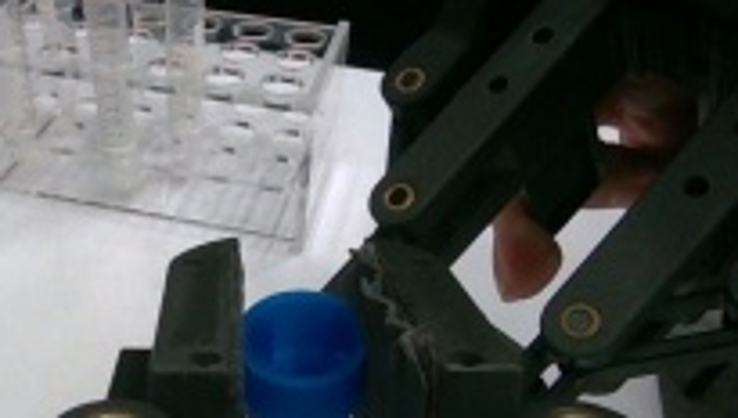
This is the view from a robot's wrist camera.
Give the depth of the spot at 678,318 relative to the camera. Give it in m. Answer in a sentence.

It's 0.114 m away.

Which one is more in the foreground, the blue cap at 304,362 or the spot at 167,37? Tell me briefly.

Closer: the blue cap at 304,362

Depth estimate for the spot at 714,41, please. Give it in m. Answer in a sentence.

It's about 0.136 m away.

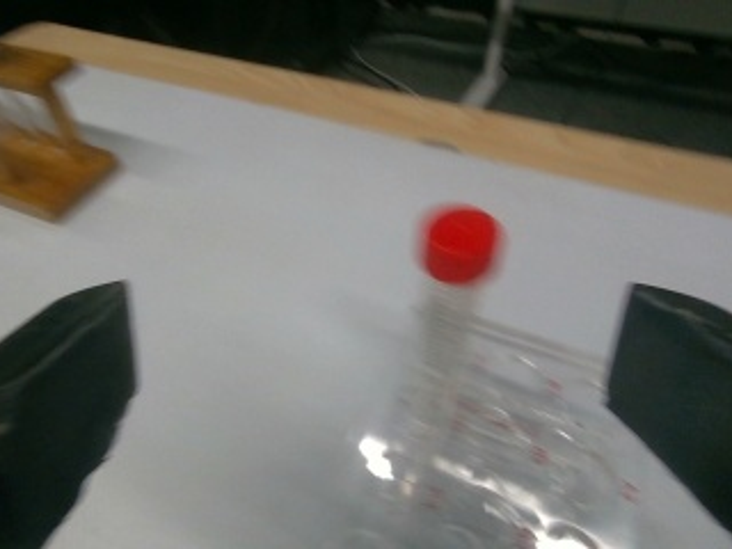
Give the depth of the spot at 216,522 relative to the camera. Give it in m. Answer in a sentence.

It's 0.198 m away.

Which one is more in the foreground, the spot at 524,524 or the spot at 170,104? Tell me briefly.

Closer: the spot at 524,524

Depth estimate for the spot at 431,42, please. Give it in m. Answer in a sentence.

It's about 1.893 m away.

